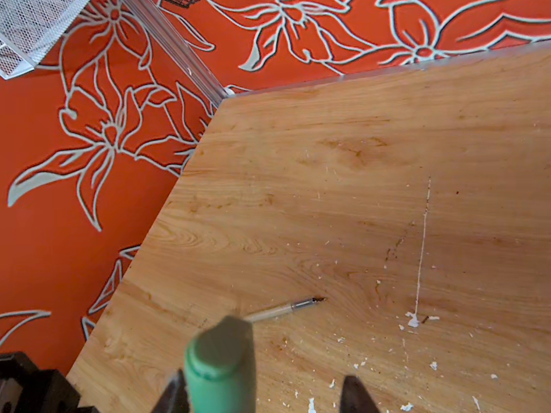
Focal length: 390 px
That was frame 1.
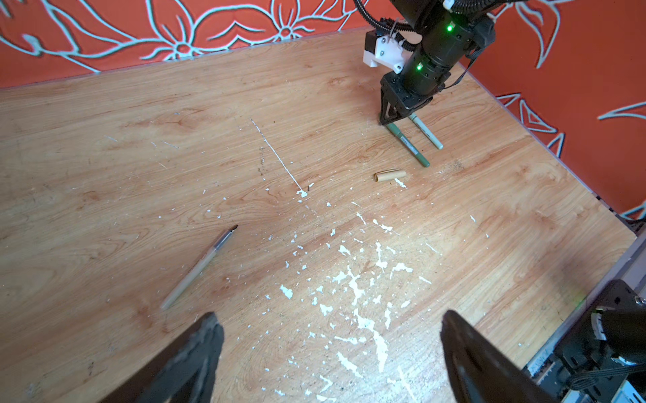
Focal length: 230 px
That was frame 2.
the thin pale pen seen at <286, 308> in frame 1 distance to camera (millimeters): 516
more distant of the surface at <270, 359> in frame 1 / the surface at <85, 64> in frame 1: surface at <85, 64> in frame 1
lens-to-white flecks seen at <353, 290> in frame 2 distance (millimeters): 314
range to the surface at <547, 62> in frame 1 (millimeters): 490
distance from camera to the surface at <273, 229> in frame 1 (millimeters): 608
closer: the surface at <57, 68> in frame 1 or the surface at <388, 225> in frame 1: surface at <388, 225> in frame 1
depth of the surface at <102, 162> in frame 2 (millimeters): 341
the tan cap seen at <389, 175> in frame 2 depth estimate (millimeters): 400
